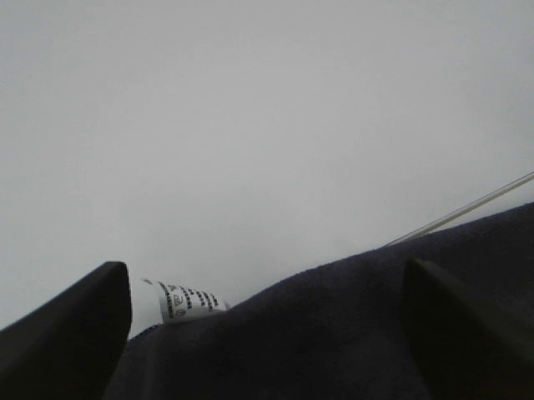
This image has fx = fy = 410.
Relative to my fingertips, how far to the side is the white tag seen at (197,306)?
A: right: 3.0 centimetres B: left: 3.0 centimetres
B

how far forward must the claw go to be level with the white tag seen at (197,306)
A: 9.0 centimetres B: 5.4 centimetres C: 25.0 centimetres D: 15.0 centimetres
B

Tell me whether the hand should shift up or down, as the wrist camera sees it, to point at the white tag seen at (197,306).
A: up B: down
B

